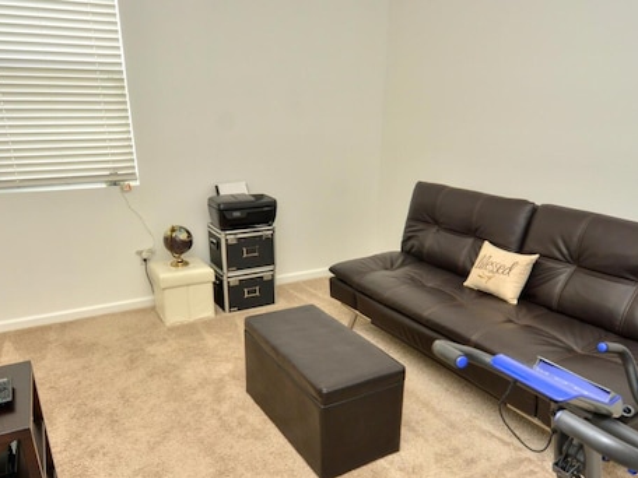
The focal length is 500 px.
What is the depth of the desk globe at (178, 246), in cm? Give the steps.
Edges: (178, 225), (178, 267)
True size ≈ 28.9 cm
Size in pixels = 267 - 225 = 42 px
Depth = focal length * true size / size in pixels = 500 * 28.9 / 42 = 344.0 cm
